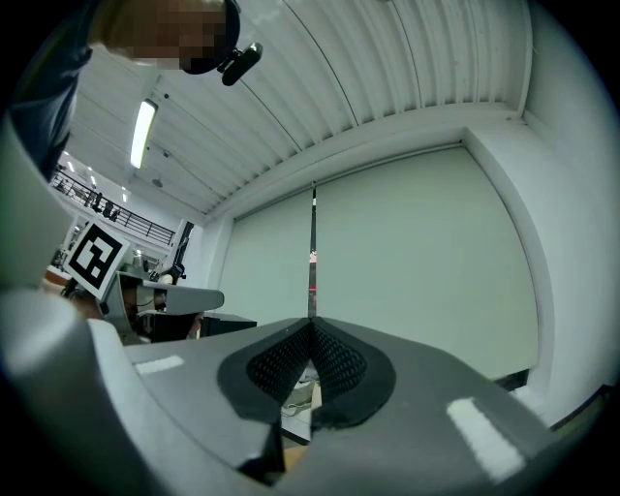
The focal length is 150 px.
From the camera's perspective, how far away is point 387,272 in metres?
0.97

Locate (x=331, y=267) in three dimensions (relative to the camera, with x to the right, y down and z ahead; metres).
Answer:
(0.168, 0.186, 1.226)

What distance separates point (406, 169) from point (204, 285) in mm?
3001

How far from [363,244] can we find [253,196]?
5.518 ft

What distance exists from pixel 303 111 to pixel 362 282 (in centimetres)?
166.3

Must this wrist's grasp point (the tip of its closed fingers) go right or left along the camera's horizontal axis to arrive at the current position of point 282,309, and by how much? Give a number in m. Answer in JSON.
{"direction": "left", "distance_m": 0.279}

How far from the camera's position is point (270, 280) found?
5.020 feet

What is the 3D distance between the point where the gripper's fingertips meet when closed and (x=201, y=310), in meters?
0.12

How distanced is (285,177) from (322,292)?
1.38 metres

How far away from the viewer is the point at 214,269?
2084mm

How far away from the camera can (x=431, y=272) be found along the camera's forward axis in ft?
2.61

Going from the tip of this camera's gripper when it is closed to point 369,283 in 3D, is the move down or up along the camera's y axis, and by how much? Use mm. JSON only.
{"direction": "down", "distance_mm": 221}

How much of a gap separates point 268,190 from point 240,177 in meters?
0.62

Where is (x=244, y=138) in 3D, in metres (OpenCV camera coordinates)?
(-0.788, -1.263, 1.390)

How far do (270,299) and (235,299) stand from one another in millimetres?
664

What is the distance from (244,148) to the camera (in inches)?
60.20

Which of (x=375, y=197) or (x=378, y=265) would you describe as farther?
(x=375, y=197)

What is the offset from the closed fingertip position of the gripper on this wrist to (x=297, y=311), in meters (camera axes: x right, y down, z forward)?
(-0.120, 0.534, 1.134)

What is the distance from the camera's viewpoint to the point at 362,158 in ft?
4.26

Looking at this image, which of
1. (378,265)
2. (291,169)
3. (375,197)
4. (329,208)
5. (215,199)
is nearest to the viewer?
(378,265)

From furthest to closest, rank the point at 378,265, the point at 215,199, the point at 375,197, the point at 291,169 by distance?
1. the point at 215,199
2. the point at 291,169
3. the point at 375,197
4. the point at 378,265

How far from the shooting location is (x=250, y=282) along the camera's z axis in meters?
1.70

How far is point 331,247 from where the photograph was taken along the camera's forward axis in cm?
129.1

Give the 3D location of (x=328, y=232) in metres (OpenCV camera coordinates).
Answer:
(0.158, -0.132, 1.357)

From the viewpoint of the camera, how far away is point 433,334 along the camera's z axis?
0.66 meters

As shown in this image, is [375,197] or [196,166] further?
[196,166]

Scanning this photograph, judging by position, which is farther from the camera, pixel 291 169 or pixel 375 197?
pixel 291 169
